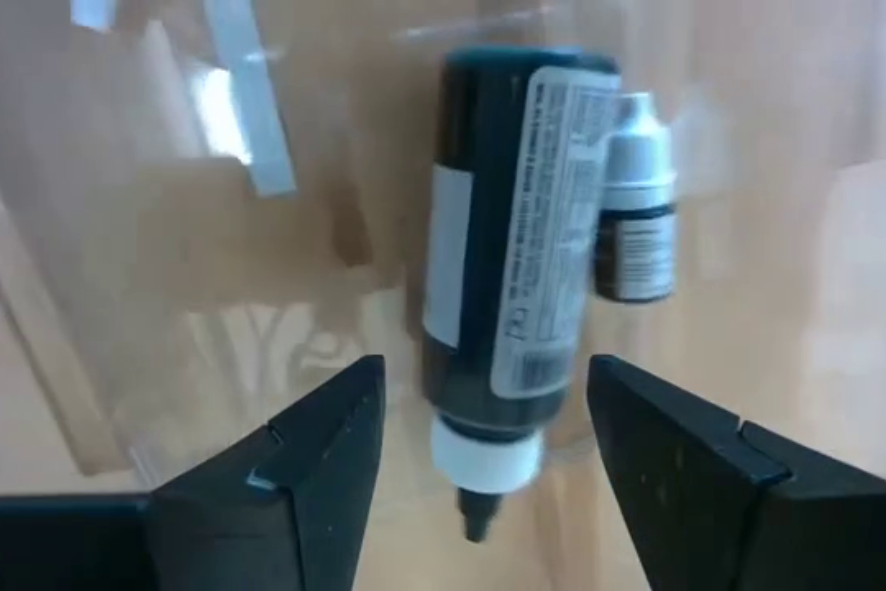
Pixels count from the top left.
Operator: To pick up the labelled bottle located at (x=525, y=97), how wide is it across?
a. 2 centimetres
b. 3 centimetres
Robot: b.
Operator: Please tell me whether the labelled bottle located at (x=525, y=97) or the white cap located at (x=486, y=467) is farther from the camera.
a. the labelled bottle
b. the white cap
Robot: b.
